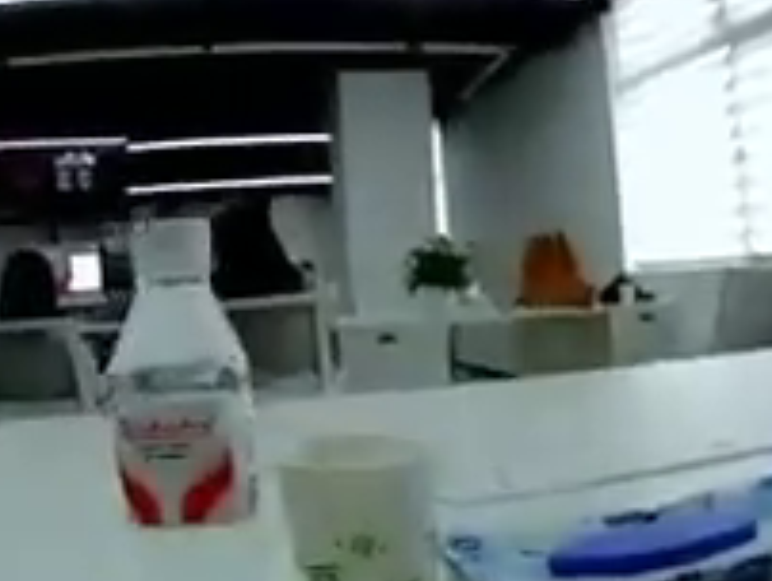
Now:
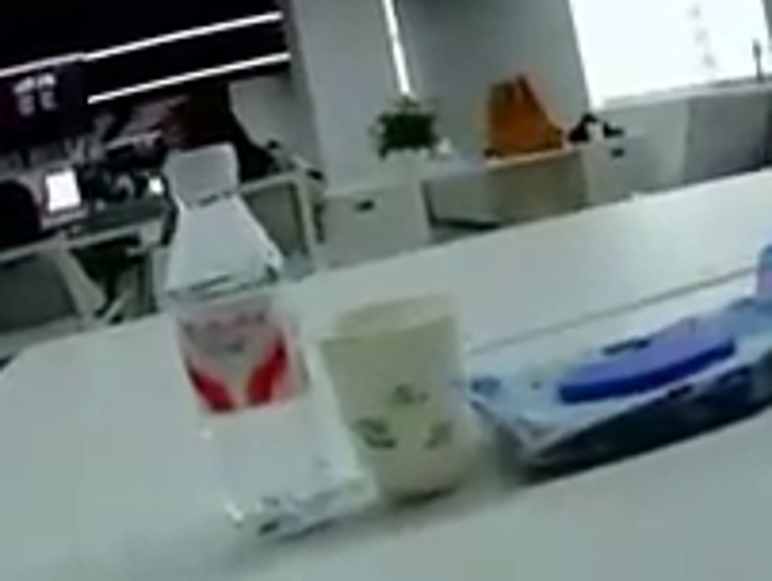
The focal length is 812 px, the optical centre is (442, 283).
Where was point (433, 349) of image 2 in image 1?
[401, 495]
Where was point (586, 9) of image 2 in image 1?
[632, 169]
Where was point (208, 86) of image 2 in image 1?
[249, 196]
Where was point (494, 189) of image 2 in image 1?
[519, 339]
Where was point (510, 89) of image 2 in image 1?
[547, 242]
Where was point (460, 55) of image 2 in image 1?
[501, 202]
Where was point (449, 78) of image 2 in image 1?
[488, 224]
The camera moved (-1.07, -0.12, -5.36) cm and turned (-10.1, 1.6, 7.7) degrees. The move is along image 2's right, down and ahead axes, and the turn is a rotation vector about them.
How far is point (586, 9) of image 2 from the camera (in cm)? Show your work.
In image 1: (632, 169)
Lens distortion: too large to triangulate
Estimated depth ~ 458.6 cm
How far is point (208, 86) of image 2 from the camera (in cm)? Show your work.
In image 1: (249, 196)
Lens distortion: too large to triangulate
Estimated depth ~ 518.3 cm
